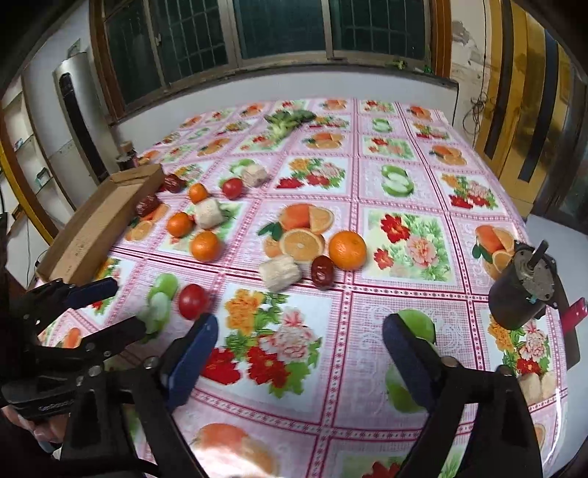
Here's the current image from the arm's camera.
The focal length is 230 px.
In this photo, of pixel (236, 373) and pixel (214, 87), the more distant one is pixel (214, 87).
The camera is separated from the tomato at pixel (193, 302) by 17.5 cm.
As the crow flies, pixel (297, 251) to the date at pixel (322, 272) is 4.8 cm.
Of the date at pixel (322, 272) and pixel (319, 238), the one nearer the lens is the date at pixel (322, 272).
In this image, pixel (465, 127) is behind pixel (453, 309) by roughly 81.8 cm.
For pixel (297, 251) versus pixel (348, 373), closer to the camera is pixel (348, 373).
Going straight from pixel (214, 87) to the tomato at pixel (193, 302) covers 157.6 cm.
